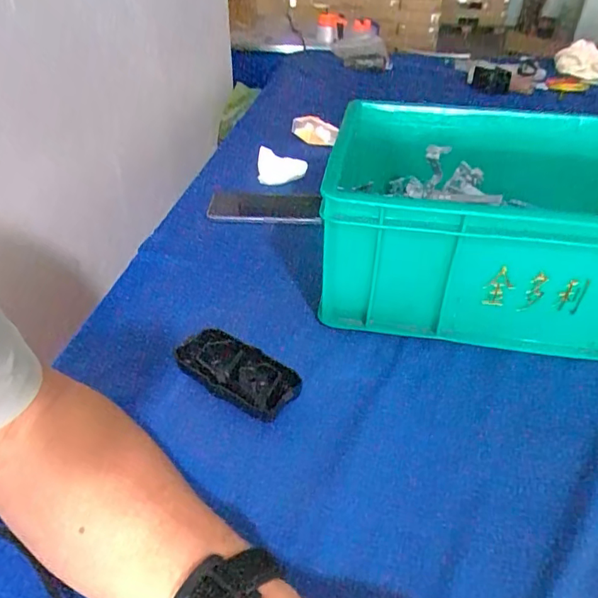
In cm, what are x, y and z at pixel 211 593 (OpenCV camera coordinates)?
(-4.2, 14.0, 23.5)

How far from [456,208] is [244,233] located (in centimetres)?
33.8

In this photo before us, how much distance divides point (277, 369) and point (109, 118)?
0.973 metres

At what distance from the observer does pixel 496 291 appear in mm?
454

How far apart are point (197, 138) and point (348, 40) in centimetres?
56.7

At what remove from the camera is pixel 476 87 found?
1360 millimetres

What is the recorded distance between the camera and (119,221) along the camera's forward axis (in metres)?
1.122

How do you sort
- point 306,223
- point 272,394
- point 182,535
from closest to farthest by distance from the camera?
point 182,535 < point 272,394 < point 306,223

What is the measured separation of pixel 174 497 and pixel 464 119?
0.561 m

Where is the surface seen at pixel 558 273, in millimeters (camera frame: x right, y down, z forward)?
(223, -22, 426)

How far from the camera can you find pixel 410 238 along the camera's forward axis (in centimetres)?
42.8

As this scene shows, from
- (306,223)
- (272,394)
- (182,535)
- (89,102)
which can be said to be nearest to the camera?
(182,535)

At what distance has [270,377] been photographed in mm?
413

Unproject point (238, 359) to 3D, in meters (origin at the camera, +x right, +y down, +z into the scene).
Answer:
(-0.053, 0.053, 0.430)

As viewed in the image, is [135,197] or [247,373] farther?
[135,197]

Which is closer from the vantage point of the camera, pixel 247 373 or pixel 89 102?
pixel 247 373

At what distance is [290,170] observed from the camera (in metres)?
0.811

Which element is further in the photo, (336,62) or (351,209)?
(336,62)

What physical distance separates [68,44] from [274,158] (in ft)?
2.185

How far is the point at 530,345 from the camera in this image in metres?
0.476

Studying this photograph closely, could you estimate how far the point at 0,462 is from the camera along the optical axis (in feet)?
0.967

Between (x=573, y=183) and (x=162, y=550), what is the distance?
662 mm

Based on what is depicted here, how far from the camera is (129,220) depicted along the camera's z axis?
45.24 inches
